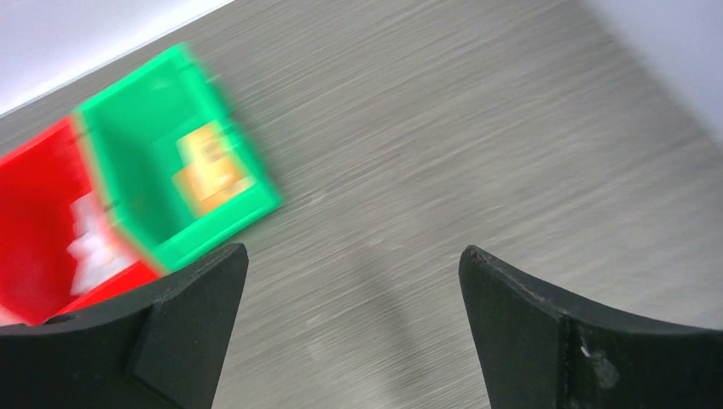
How far does the arm still need to advance before the fingertips are even with the red bin located at [43, 174]?
[1] 32 cm [2] 18 cm [3] 10 cm [4] 6 cm
Answer:
[2]
I need to know whether the green bin located at [161, 104] is less than 20 cm from the hand's fingertips.
[1] Yes [2] No
Answer:
[2]
Tell me whether the red bin located at [43, 174] is left or right of the end effector.
[1] right [2] left
Answer:
[2]
